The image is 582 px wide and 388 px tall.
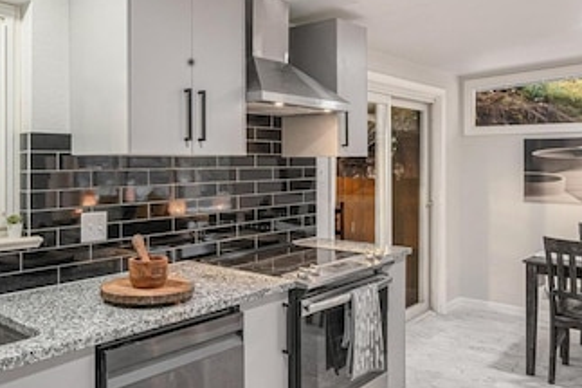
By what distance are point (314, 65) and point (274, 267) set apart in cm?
126

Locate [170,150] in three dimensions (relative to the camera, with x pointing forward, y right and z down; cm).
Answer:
(223, -50, -18)

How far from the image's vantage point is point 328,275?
8.27 ft

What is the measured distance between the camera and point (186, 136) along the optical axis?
2.28 m

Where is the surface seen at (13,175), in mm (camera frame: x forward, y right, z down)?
(2172, -1152, -76)

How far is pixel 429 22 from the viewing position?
348 centimetres

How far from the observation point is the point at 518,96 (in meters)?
5.24

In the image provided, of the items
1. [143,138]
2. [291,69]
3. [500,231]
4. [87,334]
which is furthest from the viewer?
[500,231]

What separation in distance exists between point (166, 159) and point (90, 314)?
41.4 inches

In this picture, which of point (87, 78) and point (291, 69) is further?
point (291, 69)

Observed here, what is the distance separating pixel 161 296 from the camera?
1.93 meters

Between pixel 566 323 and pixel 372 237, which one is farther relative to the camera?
pixel 372 237

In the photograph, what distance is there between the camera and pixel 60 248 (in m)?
2.26

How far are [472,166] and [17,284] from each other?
4.50 metres

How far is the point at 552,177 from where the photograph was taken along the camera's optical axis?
5.06 m

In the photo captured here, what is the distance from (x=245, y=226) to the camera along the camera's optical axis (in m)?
3.19

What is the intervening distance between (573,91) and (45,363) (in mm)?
4803

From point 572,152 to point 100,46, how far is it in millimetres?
4234

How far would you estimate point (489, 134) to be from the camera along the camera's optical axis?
5.42 metres

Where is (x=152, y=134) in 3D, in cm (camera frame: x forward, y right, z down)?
(214, -56, -24)

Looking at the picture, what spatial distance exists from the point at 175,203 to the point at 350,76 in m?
1.30

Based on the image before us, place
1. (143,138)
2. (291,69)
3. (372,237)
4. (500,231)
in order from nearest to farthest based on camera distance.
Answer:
1. (143,138)
2. (291,69)
3. (372,237)
4. (500,231)

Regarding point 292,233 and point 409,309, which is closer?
point 292,233
